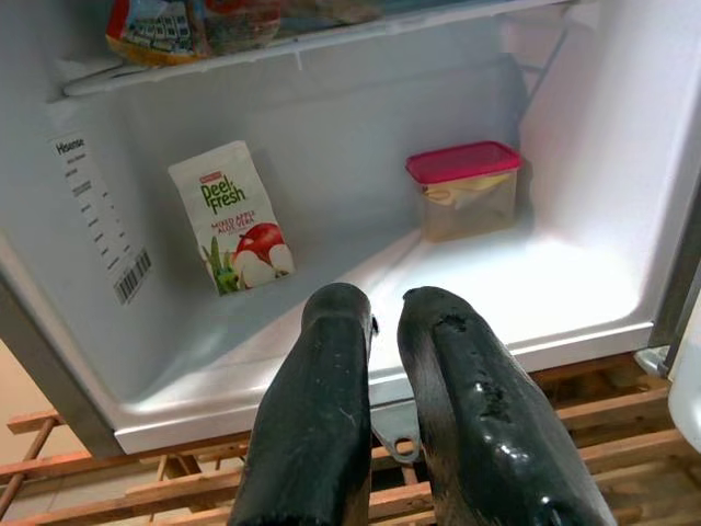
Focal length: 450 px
<question>how about the red lid at column 463, row 162, is it farther than 200 millimetres from the camera
Answer yes or no.</question>
<answer>Yes.</answer>
<question>the camera and the packet at column 165, row 26 more than 200 millimetres apart? Answer yes or no.</question>
<answer>Yes.</answer>
<question>Using depth, how far is the packet at column 165, row 26 from the juice carton at column 236, row 214? A rough figure will do. Say it as you would aloud.</question>
<answer>One hundred fifty millimetres.</answer>
<question>what's the real distance the red lid at column 463, row 162 to pixel column 332, row 402
A rough figure will do. Say it as you would aloud.</question>
<answer>Three hundred eighty-nine millimetres.</answer>
<question>How far off is the juice carton at column 236, row 214 from whoever took this picture? A rough figure will do. Say it as you would aloud.</question>
<answer>Three hundred ninety millimetres.</answer>
<question>Measure pixel column 156, row 231 to pixel column 140, row 19, straight line. A rough figure will do. Say it as you would aloud.</question>
<answer>One hundred seventy-two millimetres.</answer>
<question>What's the distance to pixel column 156, row 231 from the camera position? A rough figure will do. Say it as you would aloud.</question>
<answer>Three hundred ninety-eight millimetres.</answer>
